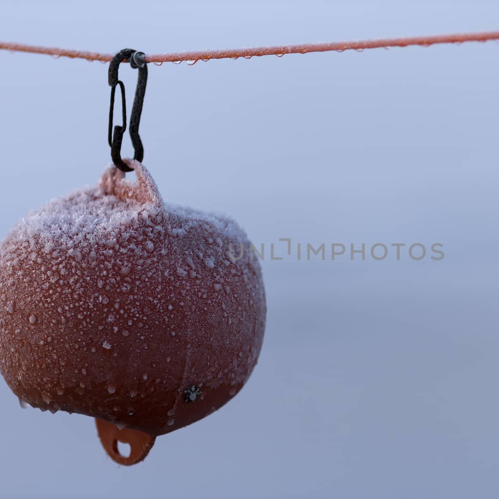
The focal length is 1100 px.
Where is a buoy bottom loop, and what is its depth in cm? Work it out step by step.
Position in the image: (124, 437)
Opposite edges: (96, 430), (148, 452)
Apparent span = √((148 − 96)² + (452 − 430)²) = 56 px
True span ≈ 3.2 cm
Depth = focal length × true span ÷ apparent span = 1100 × 3.2 ÷ 56 = 62.9 cm
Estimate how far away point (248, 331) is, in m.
0.584
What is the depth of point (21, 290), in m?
0.546
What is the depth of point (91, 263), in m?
0.540
